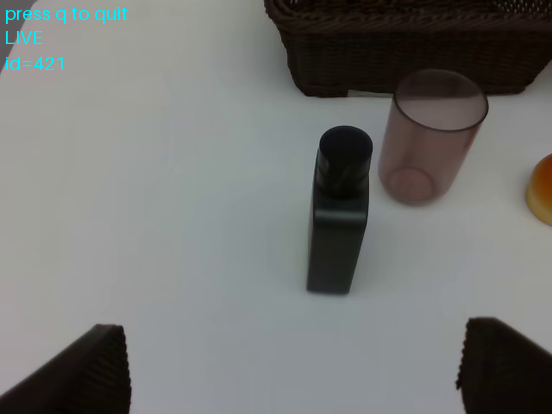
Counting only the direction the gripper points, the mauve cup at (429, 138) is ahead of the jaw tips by 0.253 metres.
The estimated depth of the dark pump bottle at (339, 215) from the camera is 0.313 metres.
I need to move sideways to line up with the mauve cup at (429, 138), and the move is 0.102 metres right.
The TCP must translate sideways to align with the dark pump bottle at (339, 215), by 0.033 metres right.
